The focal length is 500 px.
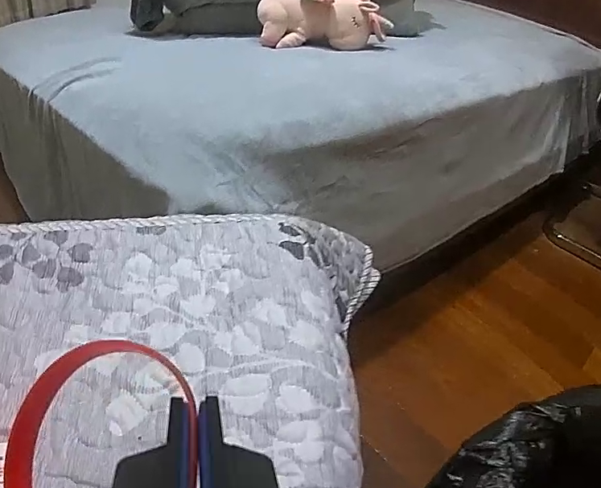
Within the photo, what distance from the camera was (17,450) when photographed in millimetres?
110

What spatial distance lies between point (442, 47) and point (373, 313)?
697 millimetres

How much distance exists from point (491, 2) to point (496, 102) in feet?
4.505

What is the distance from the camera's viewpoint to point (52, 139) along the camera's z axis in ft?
2.975

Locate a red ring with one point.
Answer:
[100, 433]

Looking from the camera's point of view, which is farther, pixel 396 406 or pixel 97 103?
pixel 396 406

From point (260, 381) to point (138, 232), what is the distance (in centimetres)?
17.2

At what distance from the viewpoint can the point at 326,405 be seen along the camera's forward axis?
0.837 feet

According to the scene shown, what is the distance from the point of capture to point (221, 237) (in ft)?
1.213

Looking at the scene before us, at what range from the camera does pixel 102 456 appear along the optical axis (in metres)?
0.218

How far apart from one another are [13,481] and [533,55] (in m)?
1.536

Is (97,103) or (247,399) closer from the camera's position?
(247,399)

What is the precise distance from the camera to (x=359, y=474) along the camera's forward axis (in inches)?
9.40

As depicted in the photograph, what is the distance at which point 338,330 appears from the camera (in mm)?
321

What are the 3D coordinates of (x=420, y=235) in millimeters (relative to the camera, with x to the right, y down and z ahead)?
(234, -18, 940)

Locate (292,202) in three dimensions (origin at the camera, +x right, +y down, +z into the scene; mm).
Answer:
(-10, -58, 682)

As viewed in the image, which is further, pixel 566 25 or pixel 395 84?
pixel 566 25

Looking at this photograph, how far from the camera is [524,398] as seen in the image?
875 millimetres
